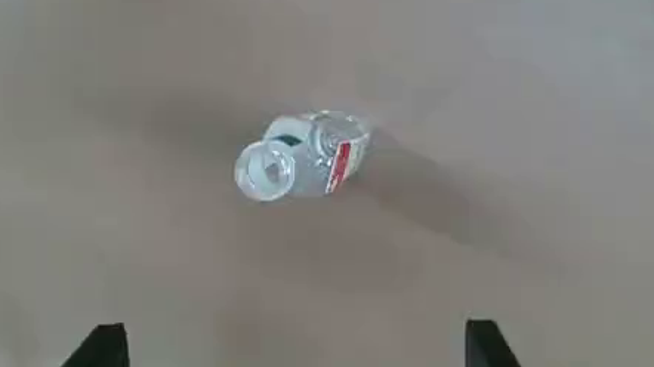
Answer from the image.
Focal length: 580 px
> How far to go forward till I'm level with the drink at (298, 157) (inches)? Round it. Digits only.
10
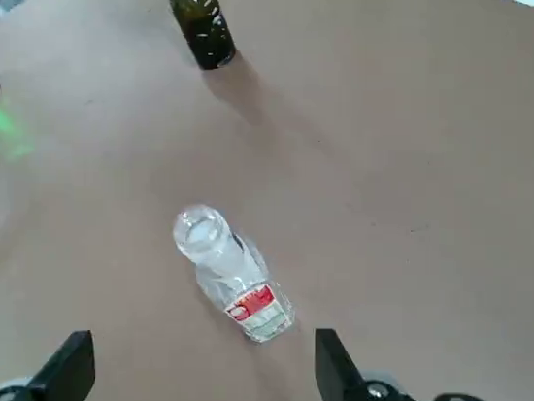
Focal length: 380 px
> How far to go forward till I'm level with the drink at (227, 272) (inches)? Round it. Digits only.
5
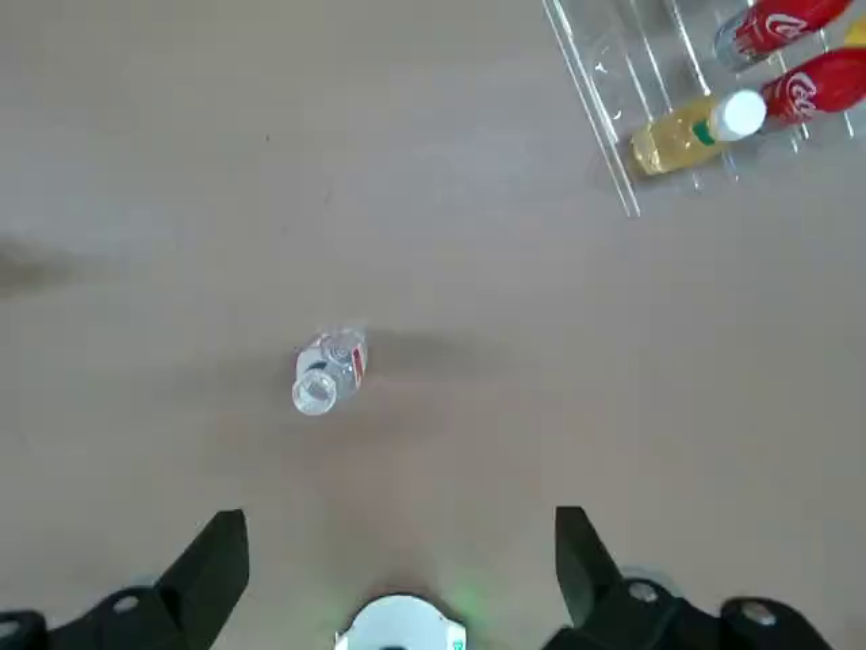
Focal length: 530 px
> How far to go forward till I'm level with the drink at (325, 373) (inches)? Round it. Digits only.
14
